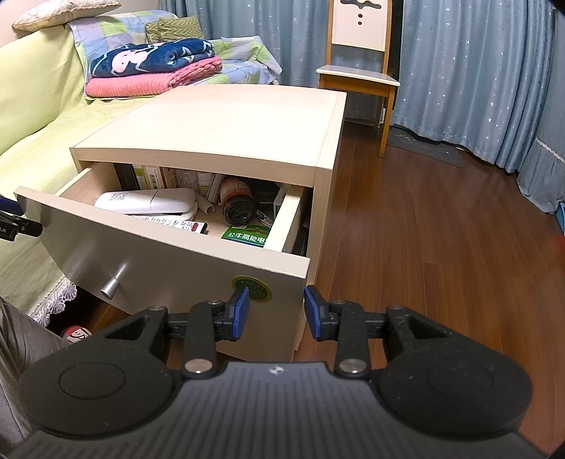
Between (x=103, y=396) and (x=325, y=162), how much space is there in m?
0.228

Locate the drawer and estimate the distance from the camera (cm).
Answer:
(288, 215), 23.7 cm

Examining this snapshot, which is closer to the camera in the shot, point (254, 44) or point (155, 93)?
point (155, 93)

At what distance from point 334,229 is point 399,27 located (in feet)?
3.986

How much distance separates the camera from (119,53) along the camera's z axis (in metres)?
0.744

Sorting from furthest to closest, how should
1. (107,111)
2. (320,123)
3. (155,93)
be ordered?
1. (155,93)
2. (107,111)
3. (320,123)

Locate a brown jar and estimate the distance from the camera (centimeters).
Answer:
(238,201), 31.8 centimeters

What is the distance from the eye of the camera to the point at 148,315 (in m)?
0.080

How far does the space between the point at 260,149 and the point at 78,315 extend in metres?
0.648

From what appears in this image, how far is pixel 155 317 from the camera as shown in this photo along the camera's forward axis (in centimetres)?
8.0

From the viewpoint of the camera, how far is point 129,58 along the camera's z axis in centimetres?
72.7

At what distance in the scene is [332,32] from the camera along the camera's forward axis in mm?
1149

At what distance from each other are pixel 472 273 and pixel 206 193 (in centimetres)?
83.2

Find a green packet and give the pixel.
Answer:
(247, 234)

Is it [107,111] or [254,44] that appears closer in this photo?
[107,111]

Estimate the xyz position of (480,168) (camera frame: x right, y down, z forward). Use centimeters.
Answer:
(124.5, -35.9, 124.7)

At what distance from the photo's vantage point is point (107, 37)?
786mm

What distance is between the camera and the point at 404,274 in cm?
70.2

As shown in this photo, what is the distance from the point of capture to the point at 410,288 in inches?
26.13

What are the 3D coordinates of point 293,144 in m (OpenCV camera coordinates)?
(0.016, -0.082, 0.258)
